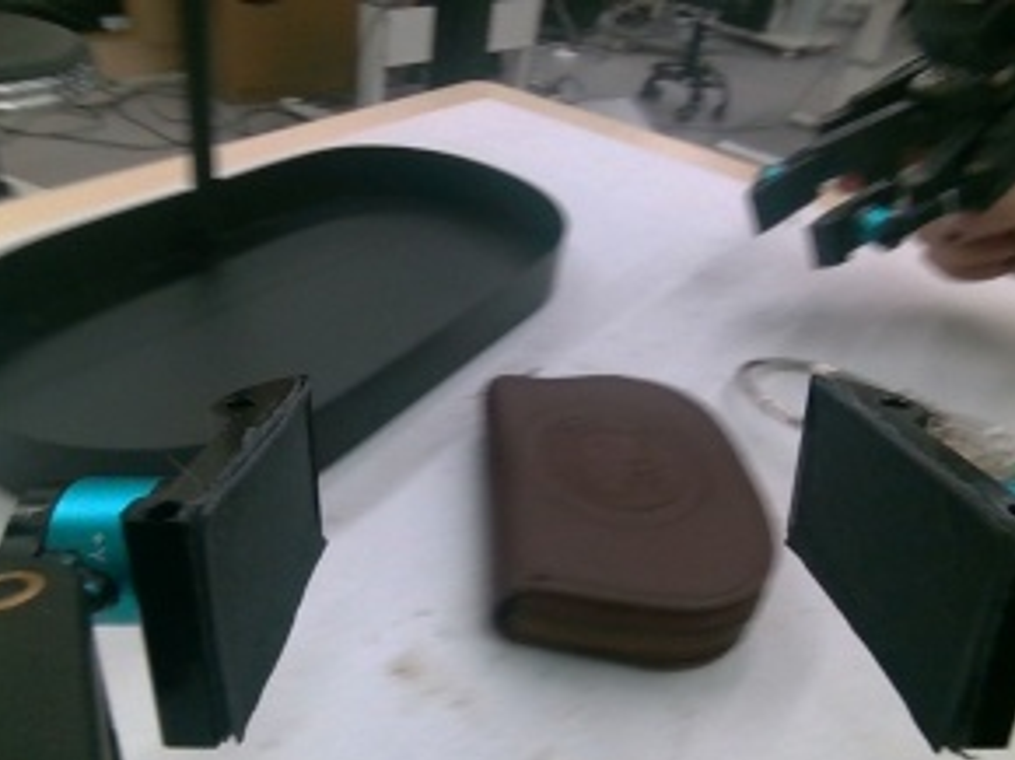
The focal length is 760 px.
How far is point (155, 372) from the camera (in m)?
0.288
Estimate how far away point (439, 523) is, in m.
0.249
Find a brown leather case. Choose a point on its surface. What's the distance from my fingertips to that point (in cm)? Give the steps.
Where the fingertips would meet: pixel (555, 470), depth ≈ 11.4 cm
Brown leather case: pixel (628, 509), depth ≈ 22.8 cm
Ahead = object depth - fingertip depth = 22.8 - 11.4 = 11.4 cm
Right of the fingertips ≈ 3.2 cm
Down from the fingertips ≈ 1.9 cm
Total distance = √(ahead² + right² + down²) = √(11.4² + 3.2² + 1.9²) = 12.0 cm
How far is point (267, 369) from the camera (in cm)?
30.1
